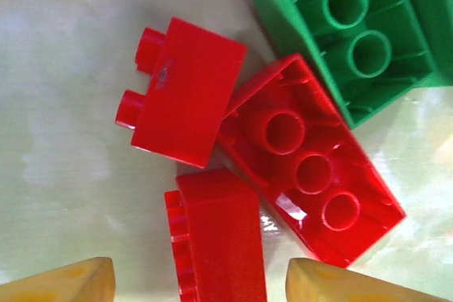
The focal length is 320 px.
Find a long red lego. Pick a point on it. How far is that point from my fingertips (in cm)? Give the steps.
Where the fingertips would meet: at (199, 254), depth ~ 9.5 cm
Long red lego: at (284, 133), depth ~ 9.5 cm
Ahead = object depth - fingertip depth = 9.5 - 9.5 = 0.0 cm
Right of the fingertips ~ 2.6 cm
Down from the fingertips ~ -3.6 cm
Straight-line distance = sqrt(ahead**2 + right**2 + down**2) = sqrt(0.0**2 + 2.6**2 + (-3.6)**2) = 4.4 cm
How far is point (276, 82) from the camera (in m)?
0.095
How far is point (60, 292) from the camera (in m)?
0.068
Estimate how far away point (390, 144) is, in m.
0.121
